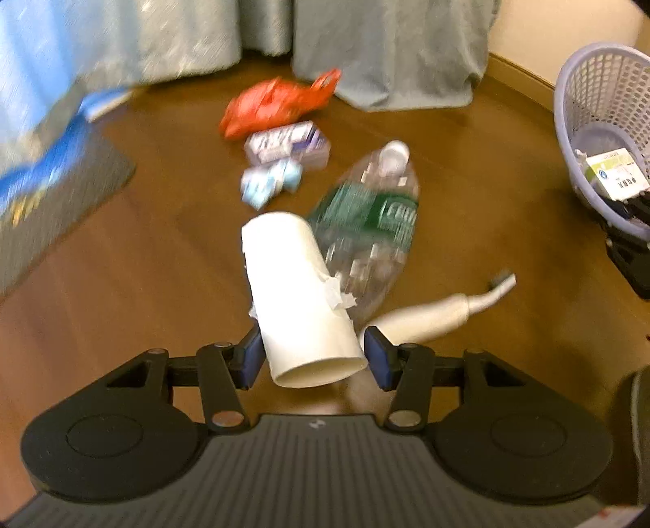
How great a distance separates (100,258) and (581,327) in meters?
0.505

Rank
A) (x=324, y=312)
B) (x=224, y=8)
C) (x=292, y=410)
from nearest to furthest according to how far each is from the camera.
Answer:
(x=324, y=312), (x=292, y=410), (x=224, y=8)

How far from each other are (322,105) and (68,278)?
385 mm

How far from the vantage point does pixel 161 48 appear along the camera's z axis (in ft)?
1.286

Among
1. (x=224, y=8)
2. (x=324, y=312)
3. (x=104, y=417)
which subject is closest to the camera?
(x=104, y=417)

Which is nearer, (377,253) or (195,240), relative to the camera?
(377,253)

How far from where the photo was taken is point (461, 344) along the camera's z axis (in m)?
0.226

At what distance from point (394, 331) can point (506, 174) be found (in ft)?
1.013

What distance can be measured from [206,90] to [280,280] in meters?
0.485

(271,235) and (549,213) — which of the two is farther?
(549,213)

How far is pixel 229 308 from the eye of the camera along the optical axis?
0.763ft

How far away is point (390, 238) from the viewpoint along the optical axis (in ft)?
0.705

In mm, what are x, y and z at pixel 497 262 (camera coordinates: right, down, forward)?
(177, 3, 275)

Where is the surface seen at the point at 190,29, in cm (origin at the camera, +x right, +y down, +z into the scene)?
(-23.0, -40.0, 37.8)

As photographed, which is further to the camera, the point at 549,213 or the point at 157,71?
the point at 157,71

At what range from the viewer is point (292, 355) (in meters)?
0.120

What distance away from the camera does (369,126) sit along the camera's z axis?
15.65 inches

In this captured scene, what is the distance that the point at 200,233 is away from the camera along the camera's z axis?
10.85 inches

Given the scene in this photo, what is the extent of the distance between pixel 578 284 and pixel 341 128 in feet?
1.209

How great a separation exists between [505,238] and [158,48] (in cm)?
62.0

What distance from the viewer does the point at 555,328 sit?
0.769 ft

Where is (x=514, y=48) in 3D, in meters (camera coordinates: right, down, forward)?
(0.504, -0.557, 0.534)

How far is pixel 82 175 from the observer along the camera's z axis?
31.6 cm
